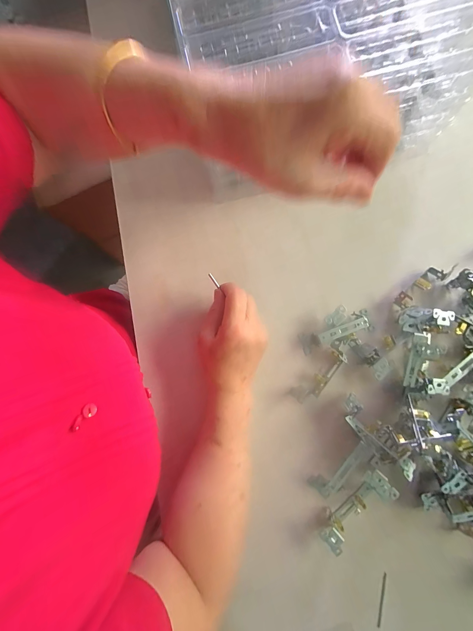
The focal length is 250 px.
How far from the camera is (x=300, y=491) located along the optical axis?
1.079ft

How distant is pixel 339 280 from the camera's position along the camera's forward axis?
14.48 inches

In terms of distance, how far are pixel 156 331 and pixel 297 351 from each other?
214mm

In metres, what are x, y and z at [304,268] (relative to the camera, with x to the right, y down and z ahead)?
(0.101, -0.070, 0.374)

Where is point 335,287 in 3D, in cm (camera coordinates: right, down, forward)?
(14.6, -4.1, 36.6)

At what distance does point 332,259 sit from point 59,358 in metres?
0.355

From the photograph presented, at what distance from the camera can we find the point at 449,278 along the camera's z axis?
0.353m

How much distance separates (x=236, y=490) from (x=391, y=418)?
0.715ft

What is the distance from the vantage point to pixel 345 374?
34.2 cm

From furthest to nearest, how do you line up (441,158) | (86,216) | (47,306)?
(86,216), (441,158), (47,306)

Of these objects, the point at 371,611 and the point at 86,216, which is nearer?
the point at 371,611

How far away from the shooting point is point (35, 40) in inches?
7.78

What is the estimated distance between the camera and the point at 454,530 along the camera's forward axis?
0.311 meters

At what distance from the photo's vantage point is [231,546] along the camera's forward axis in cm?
27.1

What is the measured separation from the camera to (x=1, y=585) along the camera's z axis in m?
0.134

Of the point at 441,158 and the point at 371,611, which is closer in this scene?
the point at 371,611

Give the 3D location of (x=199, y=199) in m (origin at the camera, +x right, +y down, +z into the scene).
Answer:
(-0.059, -0.185, 0.396)

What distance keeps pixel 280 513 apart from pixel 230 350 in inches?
9.13

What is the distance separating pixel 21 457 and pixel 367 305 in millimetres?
398

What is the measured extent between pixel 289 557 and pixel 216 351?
280 mm

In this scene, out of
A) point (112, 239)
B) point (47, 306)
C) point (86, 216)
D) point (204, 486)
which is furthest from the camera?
point (112, 239)

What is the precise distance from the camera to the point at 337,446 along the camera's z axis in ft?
1.091

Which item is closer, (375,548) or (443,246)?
(375,548)
